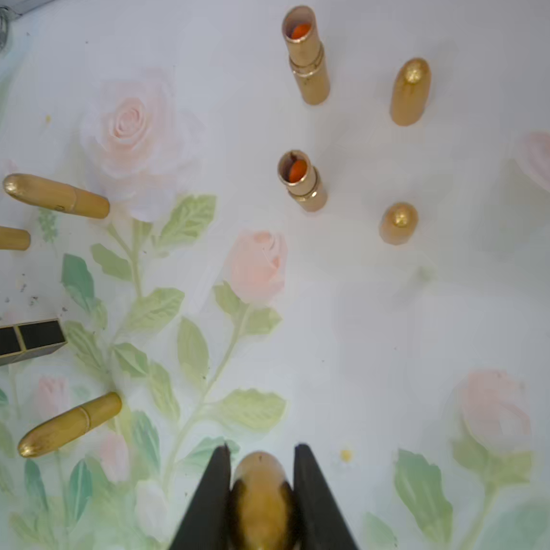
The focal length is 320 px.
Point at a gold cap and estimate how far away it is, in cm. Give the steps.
Position in the image: (414, 77)
Edge pixels: (403, 125), (418, 58)
Apparent size = sqrt((418 - 403)**2 + (125 - 58)**2) = 69 px
Physical size ~ 3.7 cm
Depth = focal length * physical size / apparent size = 320 * 3.7 / 69 = 17.2 cm
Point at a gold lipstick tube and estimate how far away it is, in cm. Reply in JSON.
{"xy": [37, 191], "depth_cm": 20.8}
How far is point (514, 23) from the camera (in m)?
0.177
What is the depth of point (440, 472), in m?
0.190
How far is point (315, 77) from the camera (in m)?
0.185
